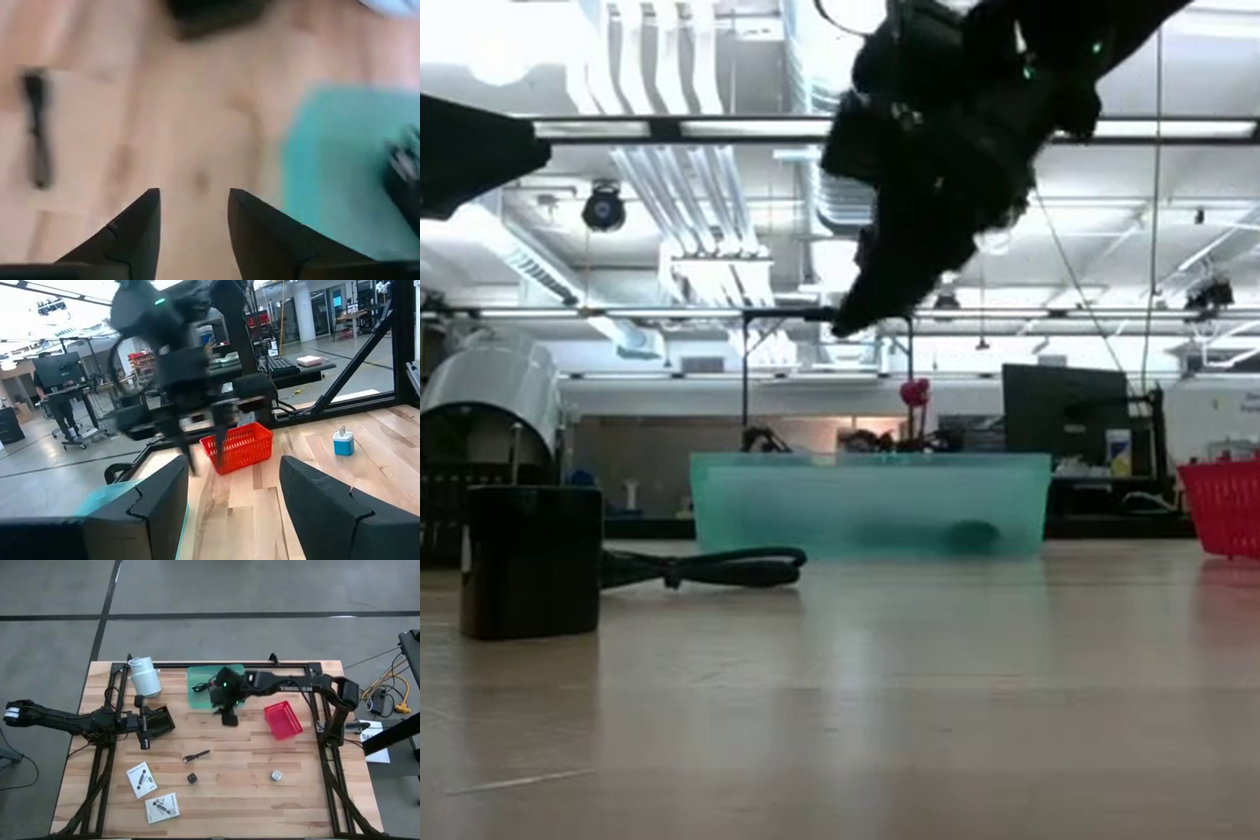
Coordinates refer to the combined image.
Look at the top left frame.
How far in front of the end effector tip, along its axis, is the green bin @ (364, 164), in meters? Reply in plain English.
In the gripper's forward direction, the gap from the tips to the green bin @ (364, 164) measures 0.132 m.
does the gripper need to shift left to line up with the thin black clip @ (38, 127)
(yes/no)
Yes
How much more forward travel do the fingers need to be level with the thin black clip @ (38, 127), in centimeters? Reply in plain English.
The forward offset of the thin black clip @ (38, 127) from the gripper's fingertips along the gripper's pointing direction is 15.3 cm.
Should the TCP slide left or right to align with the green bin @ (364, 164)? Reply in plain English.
The green bin @ (364, 164) is positioned to the gripper's right.
